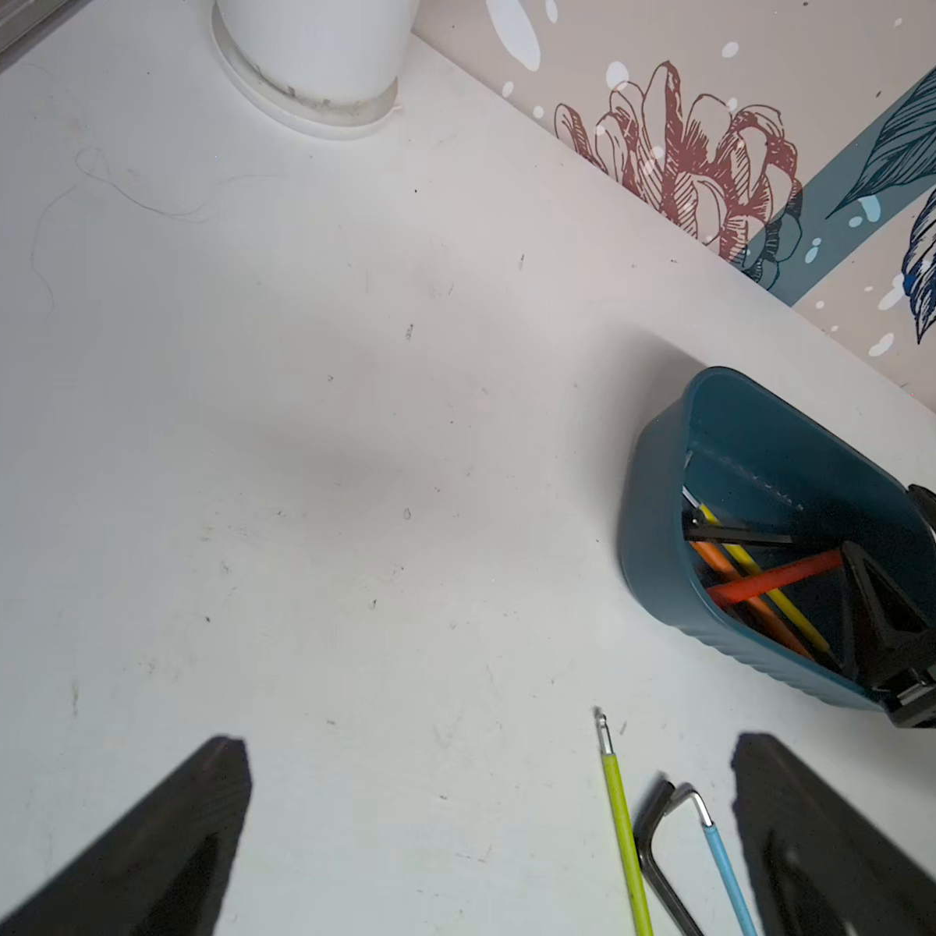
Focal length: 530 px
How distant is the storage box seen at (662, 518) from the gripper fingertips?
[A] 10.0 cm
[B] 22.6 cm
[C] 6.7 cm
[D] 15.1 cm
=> B
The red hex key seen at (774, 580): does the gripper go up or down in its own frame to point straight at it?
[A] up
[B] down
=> B
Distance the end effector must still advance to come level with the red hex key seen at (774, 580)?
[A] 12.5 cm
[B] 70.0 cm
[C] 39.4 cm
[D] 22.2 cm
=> D
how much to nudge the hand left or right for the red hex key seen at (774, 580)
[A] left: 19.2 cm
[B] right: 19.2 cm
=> B
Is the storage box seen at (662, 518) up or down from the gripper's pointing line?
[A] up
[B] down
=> B
